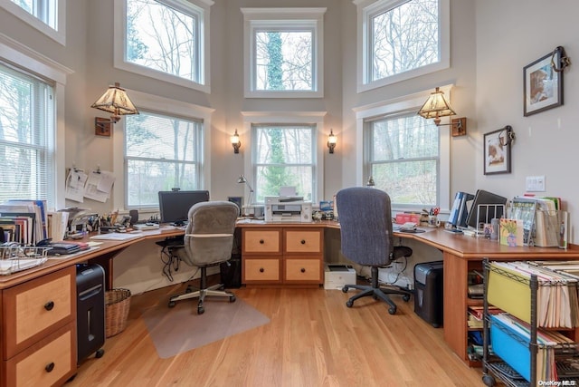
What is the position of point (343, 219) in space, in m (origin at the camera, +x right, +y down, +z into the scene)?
(0.53, 0.26, 2.53)

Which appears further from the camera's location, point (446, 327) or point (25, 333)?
point (446, 327)

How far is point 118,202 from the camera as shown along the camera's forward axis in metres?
2.74

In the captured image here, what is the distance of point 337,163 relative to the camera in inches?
139

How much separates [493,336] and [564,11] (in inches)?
85.4

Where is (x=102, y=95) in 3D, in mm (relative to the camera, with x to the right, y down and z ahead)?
(-1825, -954, 2488)

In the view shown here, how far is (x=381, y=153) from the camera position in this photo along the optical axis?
10.7 ft

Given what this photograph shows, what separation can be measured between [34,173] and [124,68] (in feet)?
4.54

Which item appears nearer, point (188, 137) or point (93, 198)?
point (93, 198)

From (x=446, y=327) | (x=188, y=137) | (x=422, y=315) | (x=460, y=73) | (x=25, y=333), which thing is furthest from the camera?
(x=188, y=137)

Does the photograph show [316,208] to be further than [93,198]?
Yes

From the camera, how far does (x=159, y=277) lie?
3.00 metres

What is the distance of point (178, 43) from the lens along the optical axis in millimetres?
3236

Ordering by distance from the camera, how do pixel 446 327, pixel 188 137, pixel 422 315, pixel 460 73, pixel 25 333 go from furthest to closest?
pixel 188 137 > pixel 460 73 > pixel 422 315 > pixel 446 327 > pixel 25 333

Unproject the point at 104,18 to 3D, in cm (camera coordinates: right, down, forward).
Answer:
(-193, -182, 266)

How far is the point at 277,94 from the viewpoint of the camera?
3494 millimetres

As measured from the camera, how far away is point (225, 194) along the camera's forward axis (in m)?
3.49

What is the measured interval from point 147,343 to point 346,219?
1.91 meters

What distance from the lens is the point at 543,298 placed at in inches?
49.3

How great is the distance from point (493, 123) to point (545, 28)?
29.4 inches

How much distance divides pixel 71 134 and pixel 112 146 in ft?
1.13

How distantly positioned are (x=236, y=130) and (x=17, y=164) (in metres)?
2.16

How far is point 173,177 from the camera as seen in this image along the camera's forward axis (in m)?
3.19
